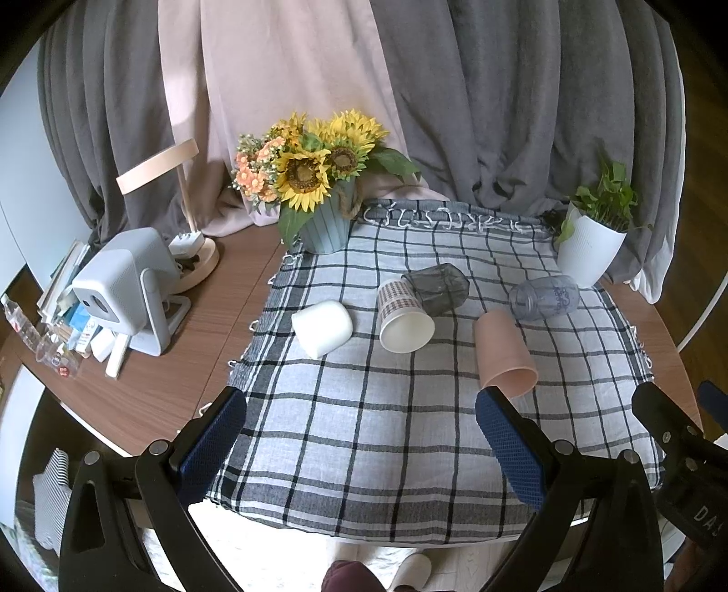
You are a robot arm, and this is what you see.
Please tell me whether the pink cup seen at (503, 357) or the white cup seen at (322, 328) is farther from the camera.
the white cup

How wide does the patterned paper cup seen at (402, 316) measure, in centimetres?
6.5 cm

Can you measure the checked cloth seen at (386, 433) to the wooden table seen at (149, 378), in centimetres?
40.4 cm

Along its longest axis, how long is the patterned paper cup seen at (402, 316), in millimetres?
107 mm

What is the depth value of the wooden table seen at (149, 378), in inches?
14.7 in

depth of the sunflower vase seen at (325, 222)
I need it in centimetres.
50.1 cm

